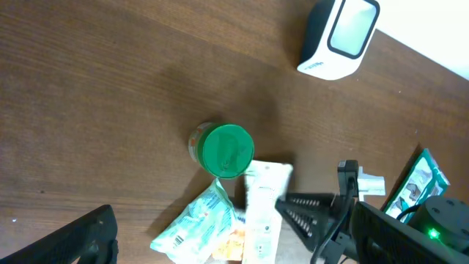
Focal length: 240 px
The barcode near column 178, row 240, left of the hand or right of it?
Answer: Left.
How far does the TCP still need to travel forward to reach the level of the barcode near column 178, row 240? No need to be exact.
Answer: 16 cm.
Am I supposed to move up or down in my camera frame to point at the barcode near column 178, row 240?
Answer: Down.
